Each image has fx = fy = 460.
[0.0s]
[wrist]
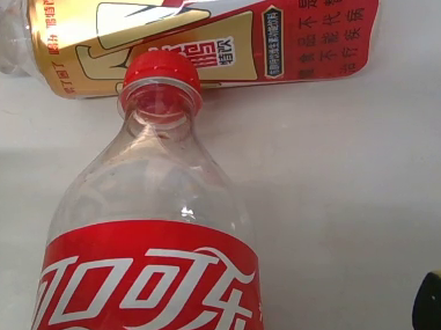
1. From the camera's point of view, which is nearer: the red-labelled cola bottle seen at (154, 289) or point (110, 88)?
The red-labelled cola bottle seen at (154, 289).
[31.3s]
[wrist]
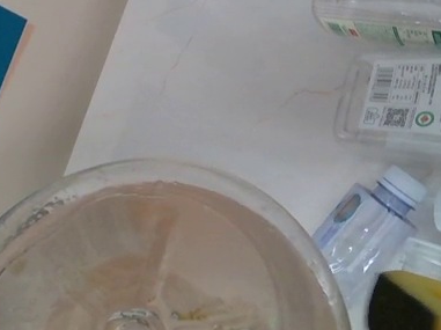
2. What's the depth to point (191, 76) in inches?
Roughly 23.4 inches.
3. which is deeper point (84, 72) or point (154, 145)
Point (84, 72).
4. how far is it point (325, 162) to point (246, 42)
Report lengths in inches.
Roughly 7.6 inches.
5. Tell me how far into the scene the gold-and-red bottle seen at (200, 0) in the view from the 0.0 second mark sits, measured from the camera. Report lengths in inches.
Roughly 6.5 inches.
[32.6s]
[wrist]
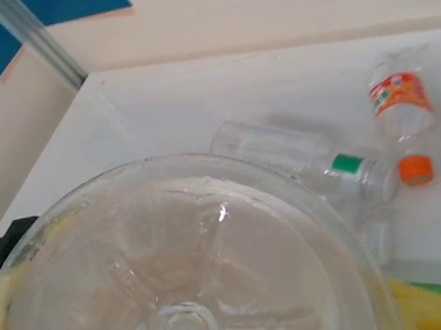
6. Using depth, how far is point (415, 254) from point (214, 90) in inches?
Roughly 15.1 inches.
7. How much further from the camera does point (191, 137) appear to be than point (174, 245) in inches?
Roughly 23.3 inches.
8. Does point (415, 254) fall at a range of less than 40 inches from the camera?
Yes.
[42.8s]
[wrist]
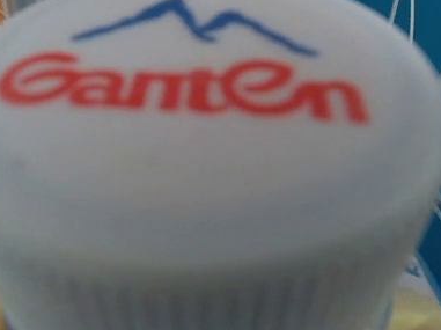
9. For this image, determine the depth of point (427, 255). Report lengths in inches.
Roughly 10.7 inches.
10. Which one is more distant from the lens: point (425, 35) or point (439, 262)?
Point (439, 262).
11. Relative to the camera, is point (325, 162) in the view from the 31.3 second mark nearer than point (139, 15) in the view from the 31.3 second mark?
Yes.
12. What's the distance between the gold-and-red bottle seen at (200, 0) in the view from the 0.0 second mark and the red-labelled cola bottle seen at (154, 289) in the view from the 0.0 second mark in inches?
Roughly 4.3 inches.
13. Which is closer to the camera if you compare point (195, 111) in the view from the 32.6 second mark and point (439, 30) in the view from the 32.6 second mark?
Point (439, 30) in the view from the 32.6 second mark.
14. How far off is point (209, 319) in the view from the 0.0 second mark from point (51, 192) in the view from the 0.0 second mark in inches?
Roughly 4.5 inches.
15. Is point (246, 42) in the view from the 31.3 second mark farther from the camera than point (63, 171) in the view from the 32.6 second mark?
No.
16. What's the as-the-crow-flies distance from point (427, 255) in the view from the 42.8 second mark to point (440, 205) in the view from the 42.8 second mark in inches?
Roughly 1.4 inches.
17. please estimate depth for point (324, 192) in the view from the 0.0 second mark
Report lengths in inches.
Roughly 7.1 inches.
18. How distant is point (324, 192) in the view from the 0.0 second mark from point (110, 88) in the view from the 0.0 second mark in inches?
Roughly 3.9 inches.
